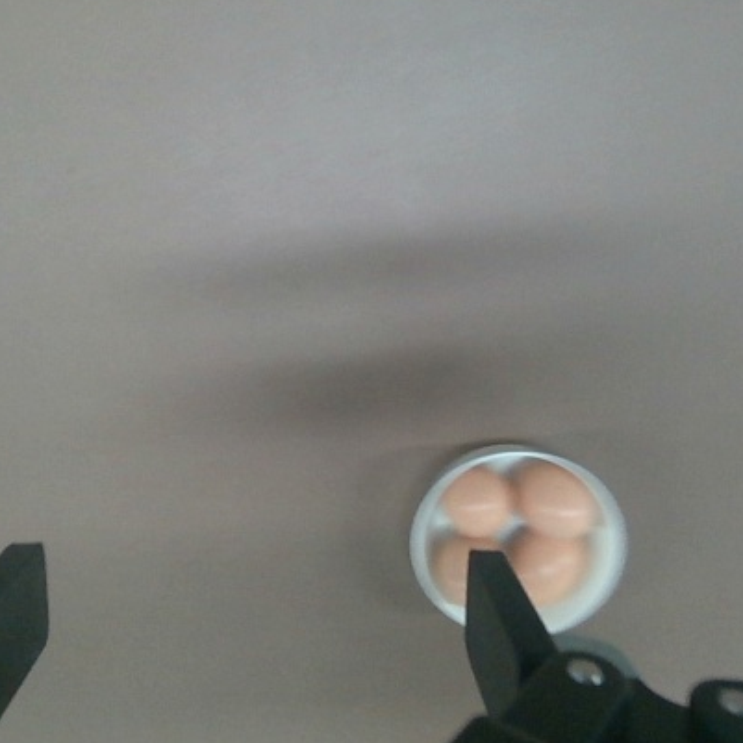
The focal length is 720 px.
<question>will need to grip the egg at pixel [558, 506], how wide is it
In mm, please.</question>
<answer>Somewhere near 43 mm.</answer>
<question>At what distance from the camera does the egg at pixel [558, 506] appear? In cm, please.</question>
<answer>Maybe 41.1 cm.</answer>
